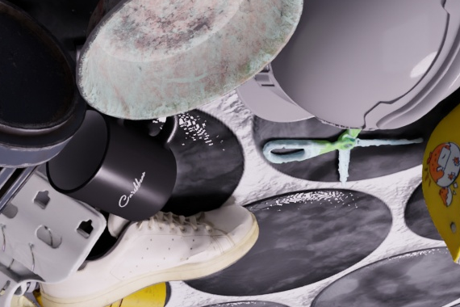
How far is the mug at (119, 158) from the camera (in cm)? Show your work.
Opposite edges: (45, 165), (177, 165)
Real size ≈ 11.5 cm
Apparent size = 177 − 45 = 132 px
Focal length ≈ 740 px
Distance from the camera = focal length × real size ÷ apparent size = 740 × 11.5 ÷ 132 = 64.5 cm
